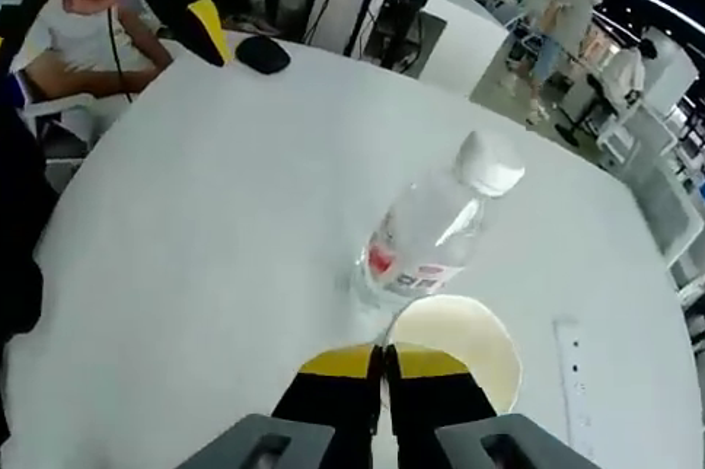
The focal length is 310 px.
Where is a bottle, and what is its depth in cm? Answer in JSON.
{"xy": [427, 236], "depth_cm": 16.8}
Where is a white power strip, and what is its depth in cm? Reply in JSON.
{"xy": [570, 332], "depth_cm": 32.1}
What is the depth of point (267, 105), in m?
0.372
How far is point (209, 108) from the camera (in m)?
0.333
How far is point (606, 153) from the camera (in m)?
1.979
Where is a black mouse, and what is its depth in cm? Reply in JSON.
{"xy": [261, 54], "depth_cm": 41.2}
